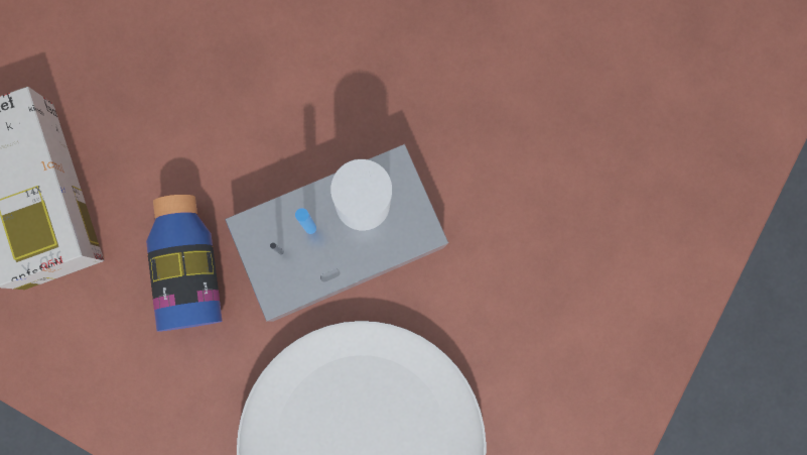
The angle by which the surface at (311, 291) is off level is 0 degrees.
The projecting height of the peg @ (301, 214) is 6.1 cm.
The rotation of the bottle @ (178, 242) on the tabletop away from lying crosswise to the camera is 81 degrees.
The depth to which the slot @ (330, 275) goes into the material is 0.4 cm.
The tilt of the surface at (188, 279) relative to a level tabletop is 22 degrees.
